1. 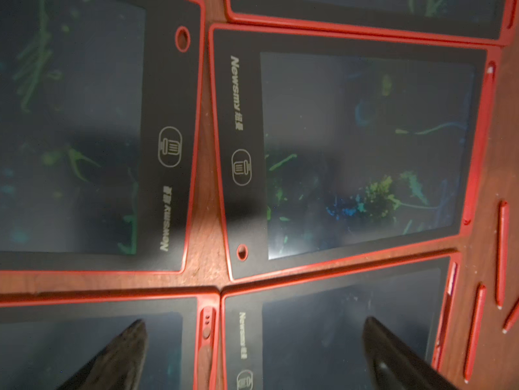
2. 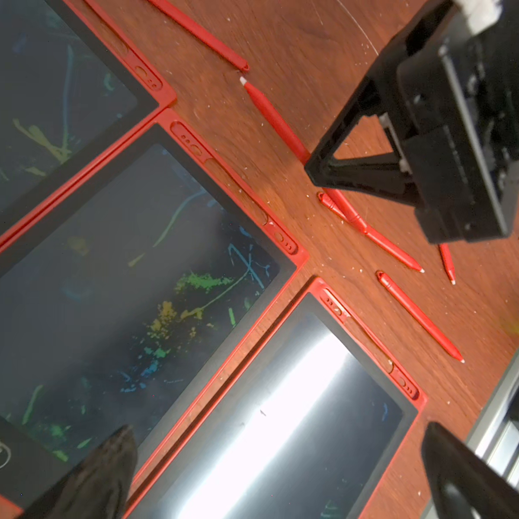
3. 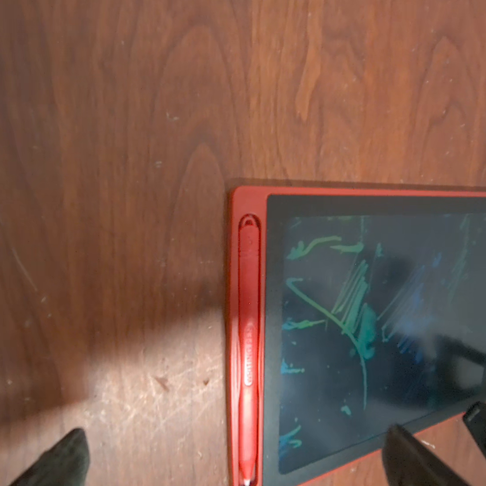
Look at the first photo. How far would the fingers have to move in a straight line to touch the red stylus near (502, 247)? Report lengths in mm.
265
